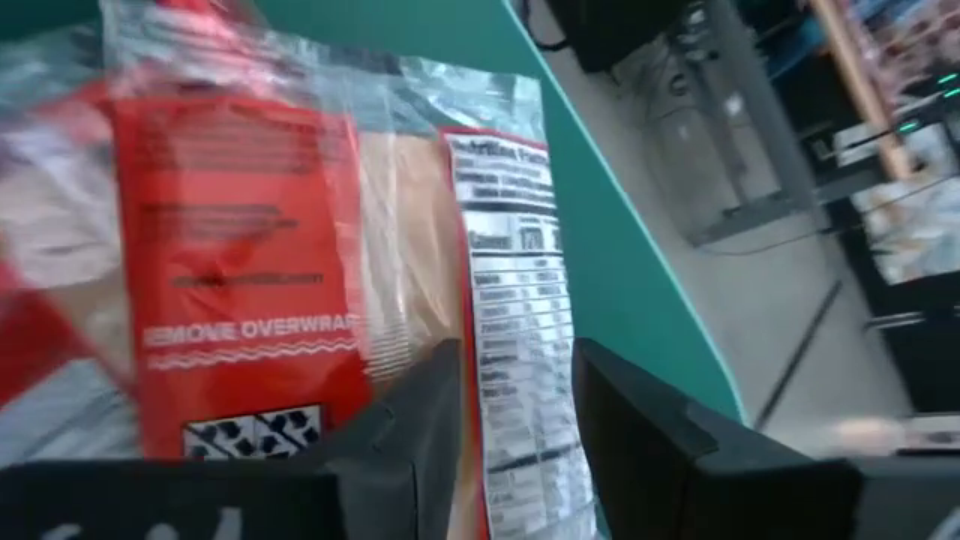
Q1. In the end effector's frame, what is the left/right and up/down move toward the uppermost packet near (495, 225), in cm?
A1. Shift 0.5 cm to the left and 2.2 cm up.

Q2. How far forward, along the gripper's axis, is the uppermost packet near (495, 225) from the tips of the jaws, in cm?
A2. Still 2.9 cm.

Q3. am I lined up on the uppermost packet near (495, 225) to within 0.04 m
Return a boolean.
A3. true

